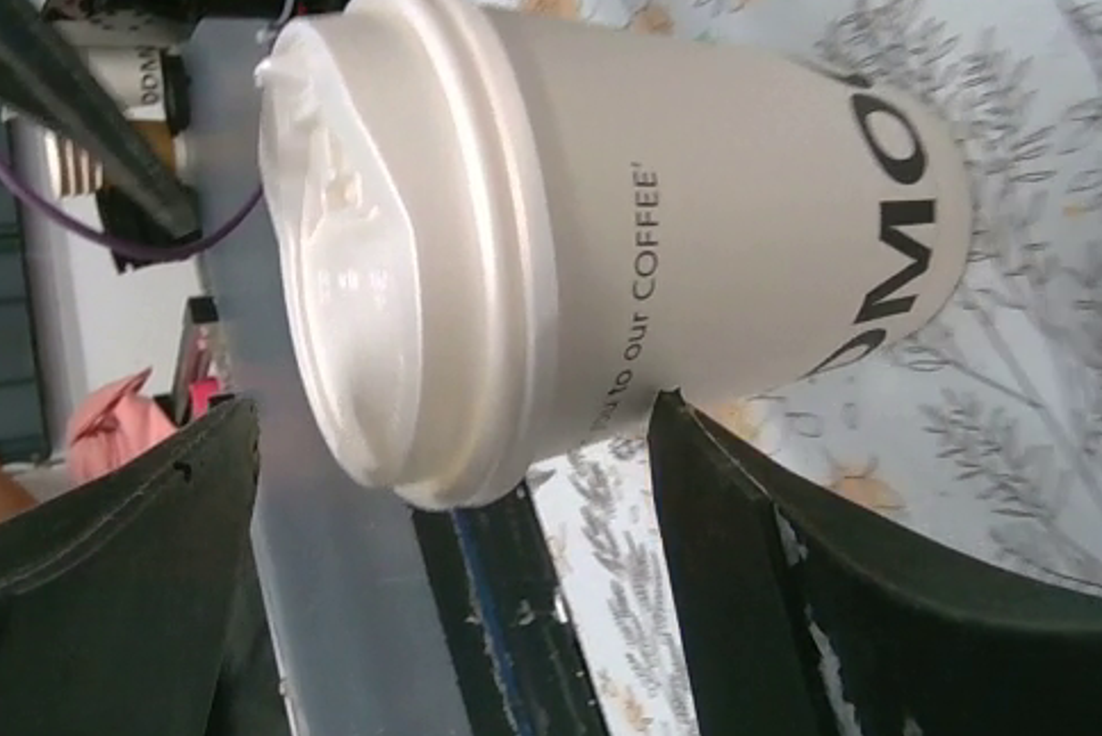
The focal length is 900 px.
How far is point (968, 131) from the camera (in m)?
0.17
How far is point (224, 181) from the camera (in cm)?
78.3
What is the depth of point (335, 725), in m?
0.66
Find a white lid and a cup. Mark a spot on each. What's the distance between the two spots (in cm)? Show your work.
White lid: at (395, 208), depth ≈ 12.1 cm
Cup: at (545, 224), depth ≈ 12.2 cm
Difference across the image ≈ 2.0 cm
Depth difference = 12.2 - 12.1 = 0.1 cm
Straight-line distance = sqrt(difference across the image^2 + depth difference^2) = sqrt(2.0^2 + 0.1^2) = 2.0 cm
